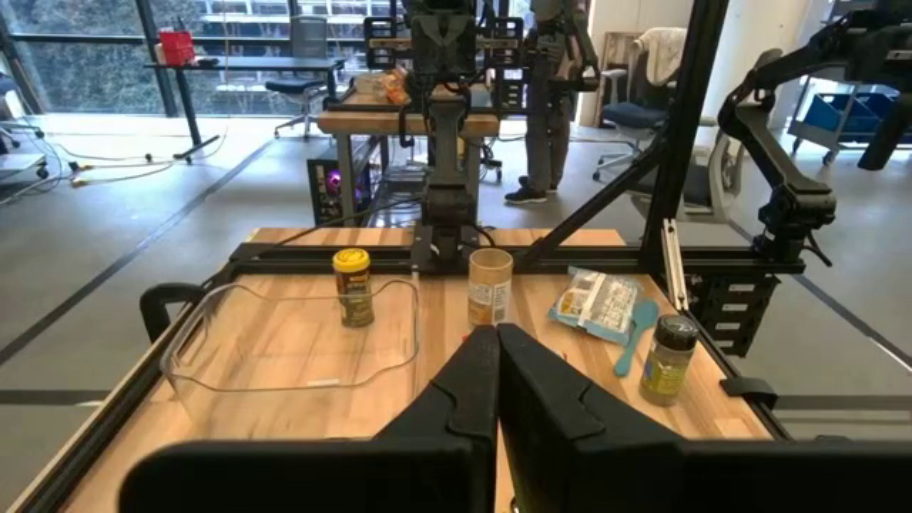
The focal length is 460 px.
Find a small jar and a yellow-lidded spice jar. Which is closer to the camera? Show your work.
Small jar: at (676, 328), depth ≈ 50.8 cm
Yellow-lidded spice jar: at (352, 258), depth ≈ 64.1 cm
Depths: 50.8 < 64.1
Answer: small jar
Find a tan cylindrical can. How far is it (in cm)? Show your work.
Pixel: (489, 261)
Opposite edges: (469, 285), (509, 287)
Apparent size = sqrt((509 - 469)^2 + (287 - 285)^2) = 40 px
Actual size ≈ 5.4 cm
Depth = focal length * actual size / apparent size = 460 * 5.4 / 40 = 62.1 cm
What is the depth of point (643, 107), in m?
3.316
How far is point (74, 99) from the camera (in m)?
4.444
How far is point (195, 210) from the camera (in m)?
3.185
